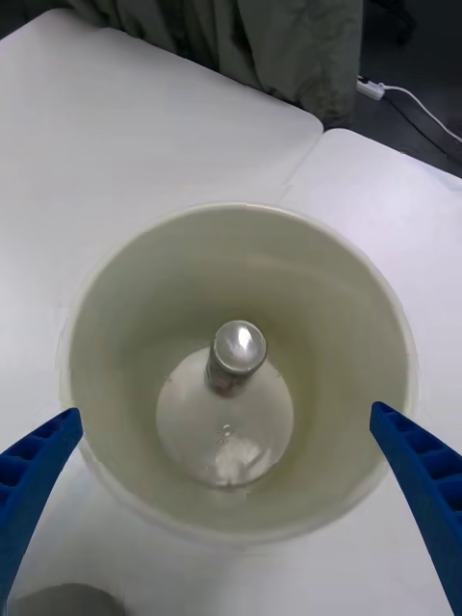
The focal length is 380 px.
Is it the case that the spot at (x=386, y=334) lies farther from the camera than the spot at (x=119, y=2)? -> No.
